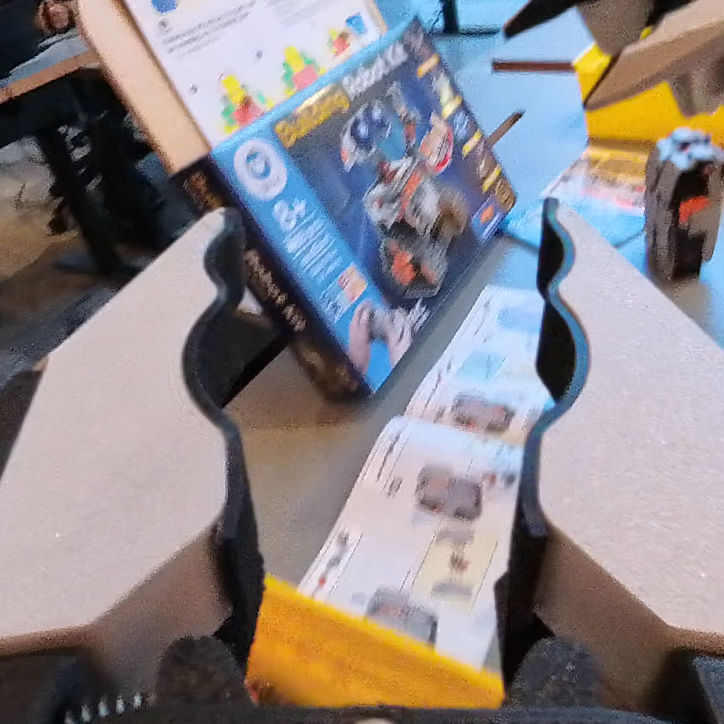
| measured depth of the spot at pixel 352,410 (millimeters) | 592 |
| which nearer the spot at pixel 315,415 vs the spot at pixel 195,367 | spot at pixel 195,367 |
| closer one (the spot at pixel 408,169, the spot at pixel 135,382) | spot at pixel 135,382 |
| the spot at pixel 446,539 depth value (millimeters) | 474 |
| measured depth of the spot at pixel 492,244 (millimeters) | 734 |
